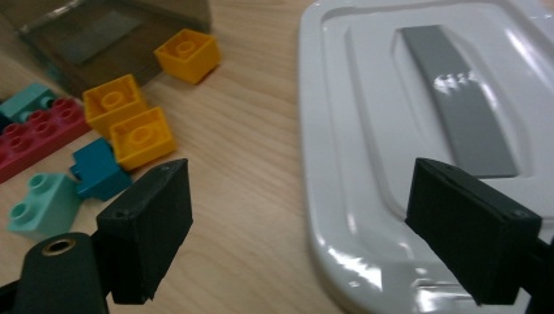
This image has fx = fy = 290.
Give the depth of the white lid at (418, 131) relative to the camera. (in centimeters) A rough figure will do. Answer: 15 cm.
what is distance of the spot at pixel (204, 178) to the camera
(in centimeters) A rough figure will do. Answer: 16 cm.
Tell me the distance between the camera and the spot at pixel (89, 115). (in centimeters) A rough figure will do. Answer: 17 cm.
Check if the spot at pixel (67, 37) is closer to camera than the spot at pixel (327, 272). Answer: No.
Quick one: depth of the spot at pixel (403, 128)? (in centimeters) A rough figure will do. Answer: 15 cm.
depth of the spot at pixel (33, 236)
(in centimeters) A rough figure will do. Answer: 13 cm.
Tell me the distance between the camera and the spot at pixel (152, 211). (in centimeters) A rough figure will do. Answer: 7 cm.
